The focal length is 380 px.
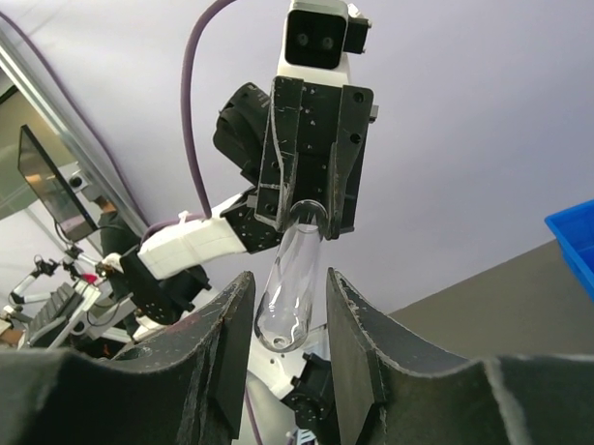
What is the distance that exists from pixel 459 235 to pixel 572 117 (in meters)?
0.292

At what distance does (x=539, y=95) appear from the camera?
67.3 centimetres

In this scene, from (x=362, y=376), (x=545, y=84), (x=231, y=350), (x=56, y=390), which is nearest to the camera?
(x=56, y=390)

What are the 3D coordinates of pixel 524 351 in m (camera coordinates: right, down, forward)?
(0.344, 0.195, 0.561)

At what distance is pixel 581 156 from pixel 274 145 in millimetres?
723

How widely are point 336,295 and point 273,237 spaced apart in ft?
0.964

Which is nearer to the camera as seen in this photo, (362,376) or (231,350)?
(362,376)

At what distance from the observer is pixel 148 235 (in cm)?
54.2

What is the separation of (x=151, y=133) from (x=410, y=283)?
64.2cm

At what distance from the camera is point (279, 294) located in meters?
0.145

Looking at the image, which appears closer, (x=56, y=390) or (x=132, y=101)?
(x=56, y=390)

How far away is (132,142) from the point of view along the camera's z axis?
2.592 ft

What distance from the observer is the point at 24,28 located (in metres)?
0.727

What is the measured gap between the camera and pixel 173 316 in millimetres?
530

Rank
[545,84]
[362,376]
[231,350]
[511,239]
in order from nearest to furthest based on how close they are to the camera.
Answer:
[362,376], [231,350], [545,84], [511,239]

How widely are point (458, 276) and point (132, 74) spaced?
0.790 m

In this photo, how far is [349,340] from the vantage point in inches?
3.49

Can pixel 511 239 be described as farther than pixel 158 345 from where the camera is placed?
Yes

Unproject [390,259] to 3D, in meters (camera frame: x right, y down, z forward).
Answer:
(0.205, 0.082, 0.829)

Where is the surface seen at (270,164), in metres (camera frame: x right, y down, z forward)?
(-0.019, -0.040, 0.268)

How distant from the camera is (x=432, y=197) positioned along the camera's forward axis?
0.766 m

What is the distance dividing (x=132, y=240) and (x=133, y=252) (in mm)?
383

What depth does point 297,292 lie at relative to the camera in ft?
0.483
